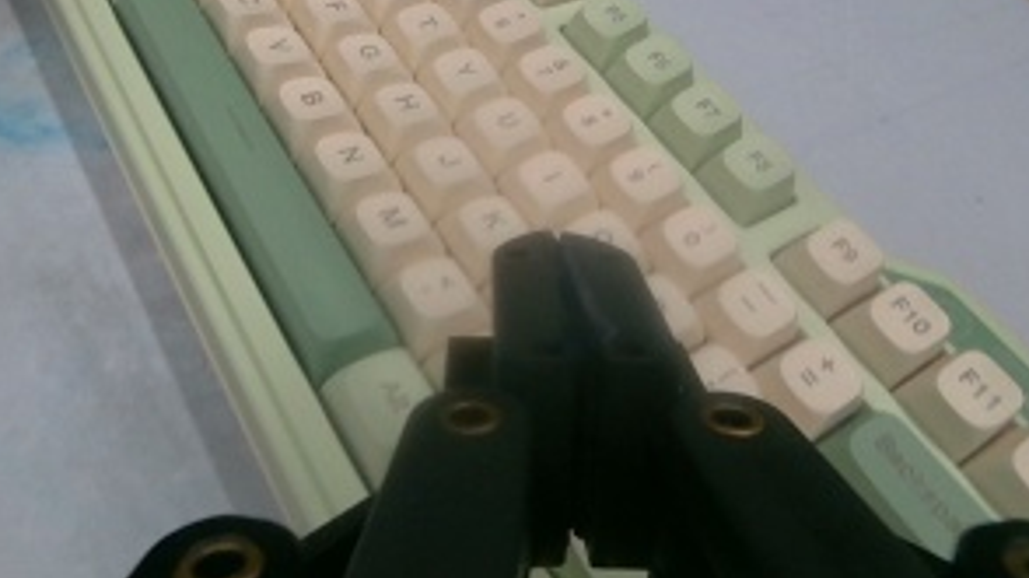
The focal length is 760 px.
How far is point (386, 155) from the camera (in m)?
0.173
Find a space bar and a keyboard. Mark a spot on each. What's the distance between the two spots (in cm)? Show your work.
Space bar: at (330, 313), depth ≈ 14.1 cm
Keyboard: at (386, 89), depth ≈ 17.7 cm
Difference in the image plane ≈ 5.1 cm
Depth difference = 17.7 - 14.1 = 3.6 cm
Straight-line distance = √(difference in the image plane² + depth difference²) = √(5.1² + 3.6²) = 6.2 cm
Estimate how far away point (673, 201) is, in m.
0.170
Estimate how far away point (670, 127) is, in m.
0.185
